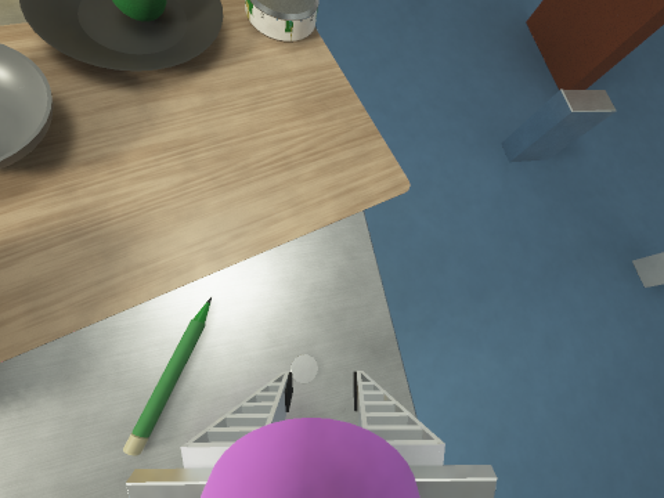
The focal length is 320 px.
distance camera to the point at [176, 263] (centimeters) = 29.1
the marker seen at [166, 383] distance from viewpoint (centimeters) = 25.1
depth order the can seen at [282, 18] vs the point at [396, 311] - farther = point at [396, 311]
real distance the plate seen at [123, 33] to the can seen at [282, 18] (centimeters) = 16.7
